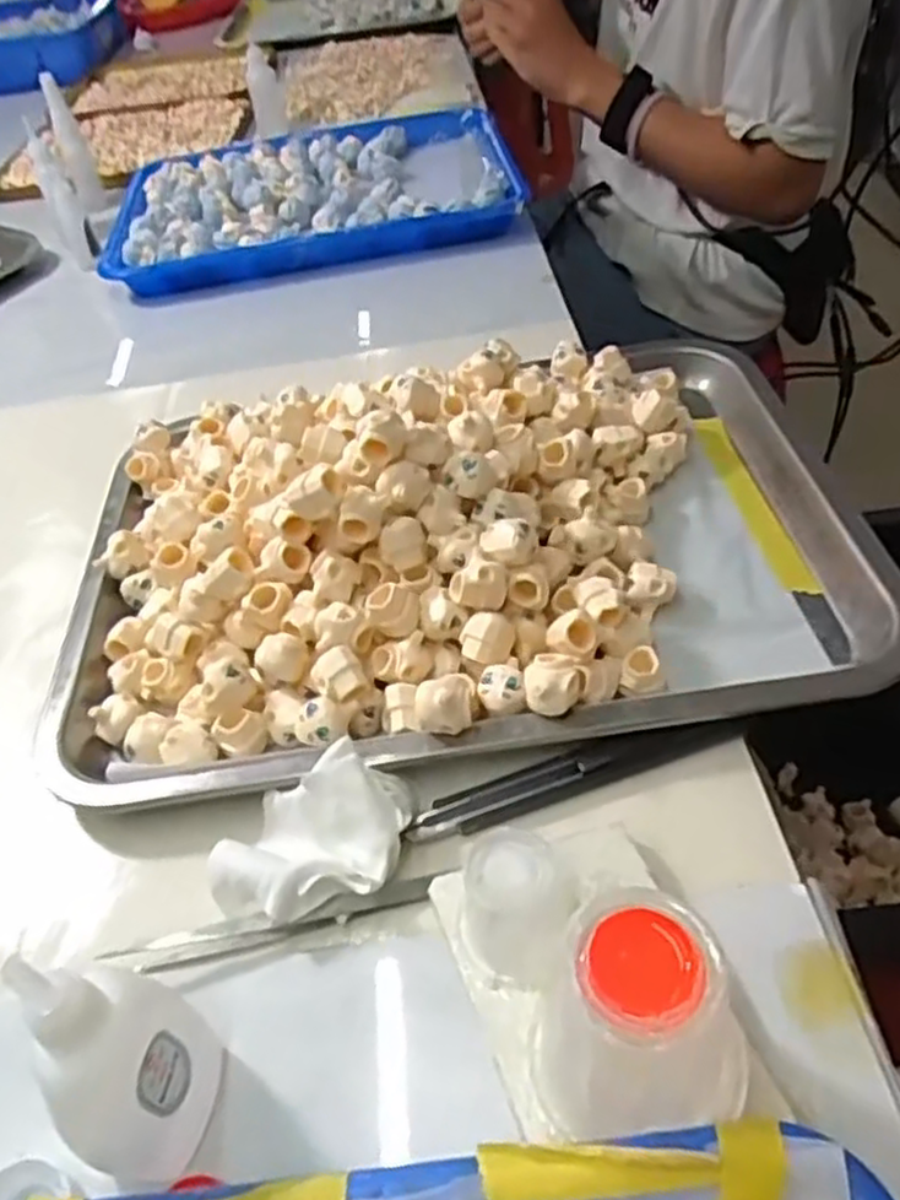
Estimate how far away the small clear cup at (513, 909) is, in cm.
27.0
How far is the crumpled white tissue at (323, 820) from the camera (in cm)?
30.6
